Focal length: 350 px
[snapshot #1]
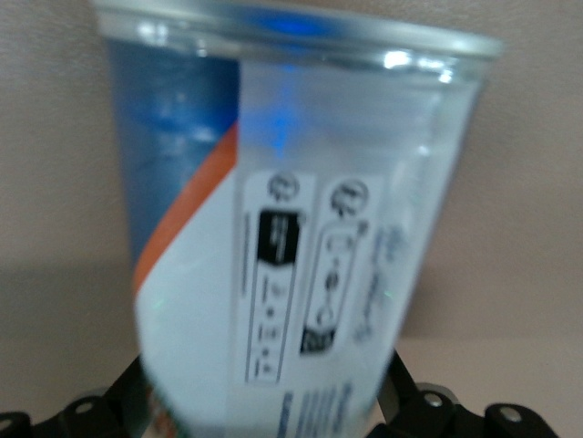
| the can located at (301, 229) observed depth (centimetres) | 8.4 |
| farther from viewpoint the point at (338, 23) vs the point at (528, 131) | point at (528, 131) |
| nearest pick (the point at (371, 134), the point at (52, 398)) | point at (371, 134) |
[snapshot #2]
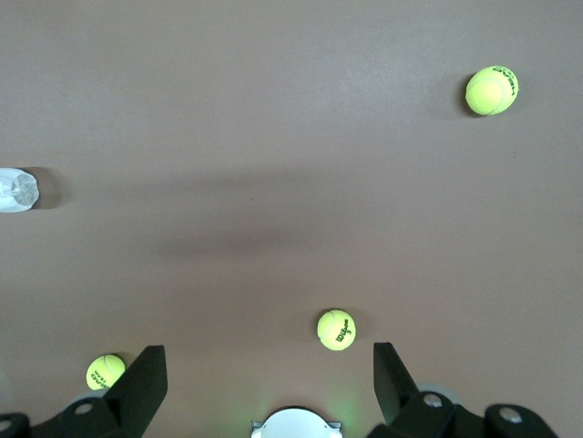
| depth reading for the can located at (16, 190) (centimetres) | 57.5 |
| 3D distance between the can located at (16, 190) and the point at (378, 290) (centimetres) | 63.8 |
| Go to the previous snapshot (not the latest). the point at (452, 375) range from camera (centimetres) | 17.1 |
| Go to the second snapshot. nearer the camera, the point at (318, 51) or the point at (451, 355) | point at (318, 51) |
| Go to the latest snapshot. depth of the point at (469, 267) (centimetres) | 61.6 |
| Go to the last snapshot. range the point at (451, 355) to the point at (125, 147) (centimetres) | 70.3 |
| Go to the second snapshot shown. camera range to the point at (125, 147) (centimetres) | 59.9 |
